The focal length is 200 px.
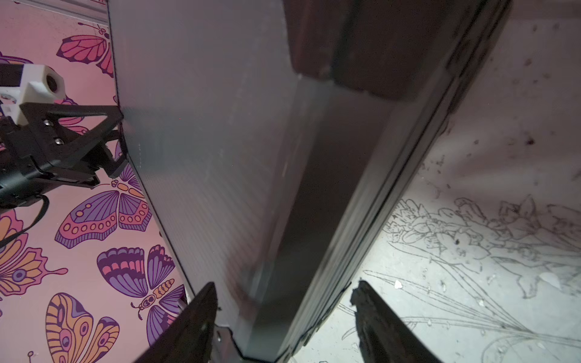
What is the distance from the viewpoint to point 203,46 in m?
0.083

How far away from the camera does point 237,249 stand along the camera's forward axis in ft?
0.289

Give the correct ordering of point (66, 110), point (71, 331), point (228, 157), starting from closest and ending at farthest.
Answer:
point (228, 157) → point (66, 110) → point (71, 331)

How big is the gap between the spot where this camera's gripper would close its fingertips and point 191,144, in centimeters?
8.5

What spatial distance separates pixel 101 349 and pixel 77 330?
69mm

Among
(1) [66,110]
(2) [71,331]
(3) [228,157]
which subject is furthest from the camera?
(2) [71,331]

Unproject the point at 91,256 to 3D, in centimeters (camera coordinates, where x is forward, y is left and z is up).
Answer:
(47.5, 45.3, -17.1)

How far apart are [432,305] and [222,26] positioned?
178 mm

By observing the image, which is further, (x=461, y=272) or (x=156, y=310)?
(x=156, y=310)

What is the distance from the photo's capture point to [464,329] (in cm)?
11.7

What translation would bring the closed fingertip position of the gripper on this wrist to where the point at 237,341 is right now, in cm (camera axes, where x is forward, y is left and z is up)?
(0.5, 2.4, -2.5)

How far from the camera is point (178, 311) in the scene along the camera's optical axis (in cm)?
59.3

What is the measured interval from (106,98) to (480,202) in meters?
0.715

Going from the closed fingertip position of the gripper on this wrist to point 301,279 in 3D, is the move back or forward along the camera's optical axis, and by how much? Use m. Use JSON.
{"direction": "back", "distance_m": 0.023}

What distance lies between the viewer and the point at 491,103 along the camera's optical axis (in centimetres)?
9.7

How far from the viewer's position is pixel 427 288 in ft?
0.419

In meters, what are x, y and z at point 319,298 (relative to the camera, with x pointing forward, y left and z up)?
(0.097, -0.016, -0.053)

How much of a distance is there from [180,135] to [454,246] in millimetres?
166

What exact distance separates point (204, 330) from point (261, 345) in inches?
1.09

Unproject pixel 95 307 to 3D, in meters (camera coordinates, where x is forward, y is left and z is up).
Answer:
(0.474, 0.441, -0.282)

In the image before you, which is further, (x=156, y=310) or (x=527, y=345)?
(x=156, y=310)

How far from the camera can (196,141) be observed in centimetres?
10.2

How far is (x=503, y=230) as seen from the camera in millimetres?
101

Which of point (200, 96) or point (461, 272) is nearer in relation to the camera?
point (200, 96)

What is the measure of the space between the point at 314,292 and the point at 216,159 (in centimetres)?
6.6

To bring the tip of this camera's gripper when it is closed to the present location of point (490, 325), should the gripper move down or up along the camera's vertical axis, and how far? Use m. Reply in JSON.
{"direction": "down", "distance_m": 0.023}

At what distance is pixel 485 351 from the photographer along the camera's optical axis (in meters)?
0.112
